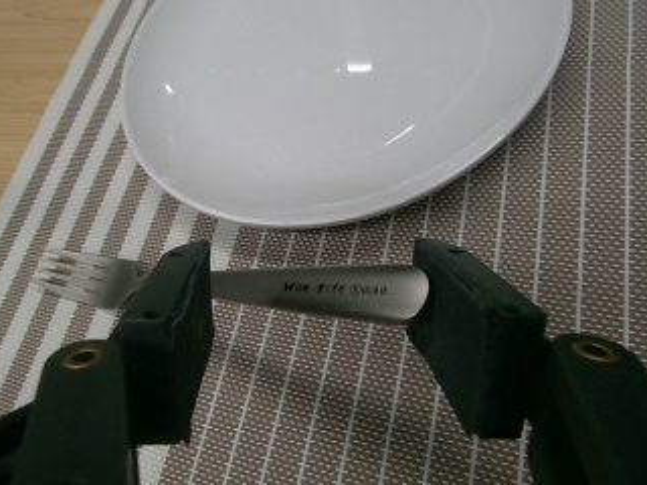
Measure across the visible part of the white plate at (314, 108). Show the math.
Real size ≈ 17.3 cm
Edge pixels: (124, 114), (526, 114)
Size in pixels = 526 − 124 = 402 px
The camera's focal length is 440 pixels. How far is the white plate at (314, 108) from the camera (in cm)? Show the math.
Distance from the camera = focal length × real size / size in pixels = 440 × 17.3 / 402 = 18.9 cm
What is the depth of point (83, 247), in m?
0.213
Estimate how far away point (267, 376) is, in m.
0.162
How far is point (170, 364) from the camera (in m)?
0.071
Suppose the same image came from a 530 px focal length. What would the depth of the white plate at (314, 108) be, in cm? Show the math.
Distance from the camera = focal length × real size / size in pixels = 530 × 17.3 / 402 = 22.8 cm
